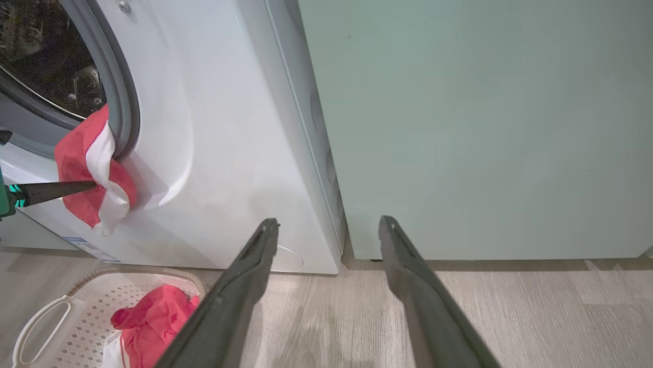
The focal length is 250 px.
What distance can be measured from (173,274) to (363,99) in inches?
15.40

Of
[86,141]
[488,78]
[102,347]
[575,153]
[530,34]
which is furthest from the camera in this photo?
[102,347]

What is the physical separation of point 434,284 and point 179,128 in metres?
0.289

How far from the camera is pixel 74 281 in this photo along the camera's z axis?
0.626 meters

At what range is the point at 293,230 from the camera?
36.5cm

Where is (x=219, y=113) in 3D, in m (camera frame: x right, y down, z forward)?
(-0.098, -0.066, 0.228)

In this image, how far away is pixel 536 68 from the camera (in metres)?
0.173

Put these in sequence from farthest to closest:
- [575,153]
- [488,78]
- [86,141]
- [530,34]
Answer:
[86,141], [575,153], [488,78], [530,34]

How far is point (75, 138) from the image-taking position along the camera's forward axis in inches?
11.83

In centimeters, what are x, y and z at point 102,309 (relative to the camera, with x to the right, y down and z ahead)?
(-41.0, 22.8, 44.2)

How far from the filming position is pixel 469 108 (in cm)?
20.2

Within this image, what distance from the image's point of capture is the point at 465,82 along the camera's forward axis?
0.187 metres

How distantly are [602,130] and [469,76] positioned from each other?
13.4cm

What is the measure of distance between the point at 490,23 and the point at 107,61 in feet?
1.044

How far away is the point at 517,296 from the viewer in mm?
408

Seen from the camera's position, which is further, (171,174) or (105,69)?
(171,174)

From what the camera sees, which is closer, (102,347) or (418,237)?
(418,237)

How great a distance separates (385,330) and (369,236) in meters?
0.178

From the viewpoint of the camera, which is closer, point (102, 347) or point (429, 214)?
point (429, 214)

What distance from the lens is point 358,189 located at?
0.288 m

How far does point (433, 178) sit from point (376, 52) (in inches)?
5.68

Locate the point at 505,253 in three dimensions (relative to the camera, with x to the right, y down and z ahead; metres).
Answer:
(0.258, 0.097, 0.353)

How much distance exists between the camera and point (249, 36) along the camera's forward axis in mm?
179
